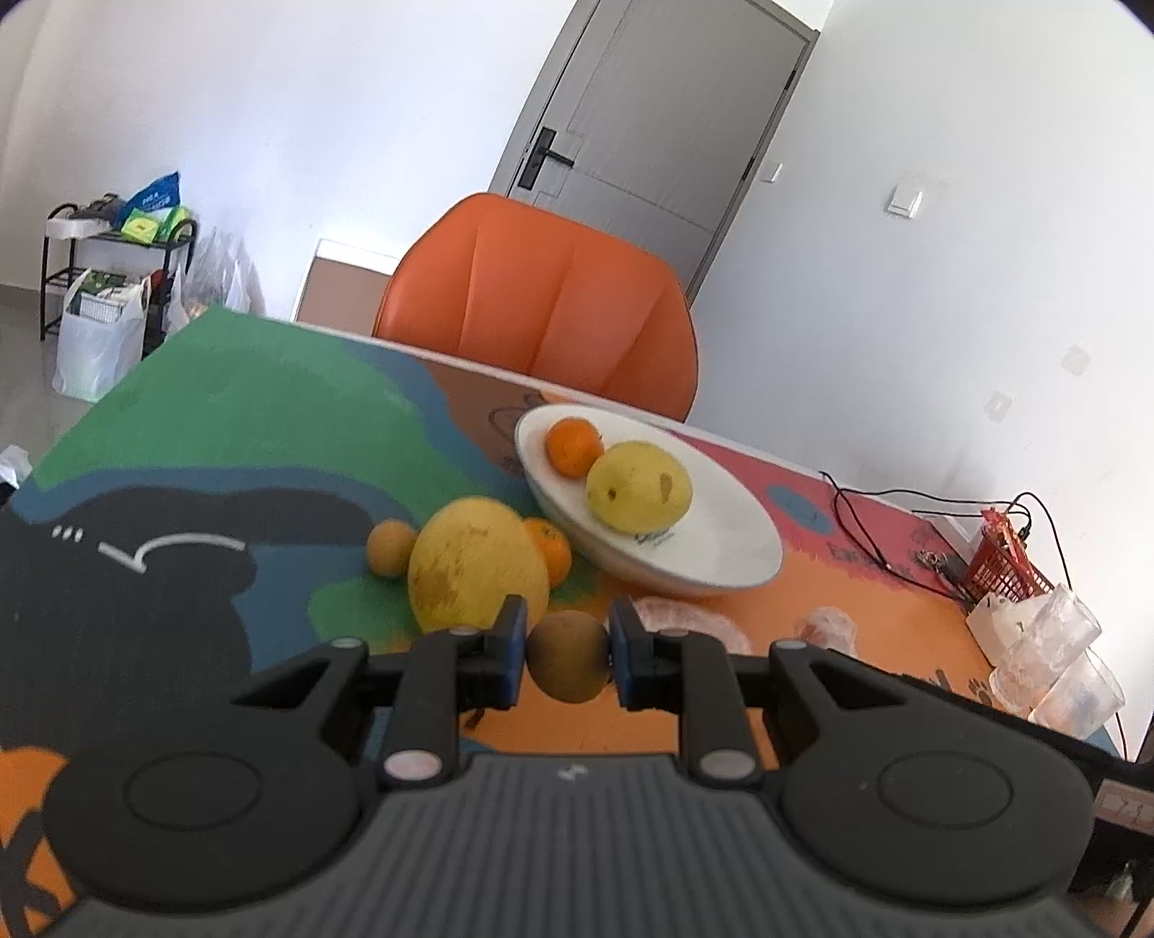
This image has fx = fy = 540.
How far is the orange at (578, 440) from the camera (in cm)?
37.9
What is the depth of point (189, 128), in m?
1.189
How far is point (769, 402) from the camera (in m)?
1.473
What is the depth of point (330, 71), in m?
1.240
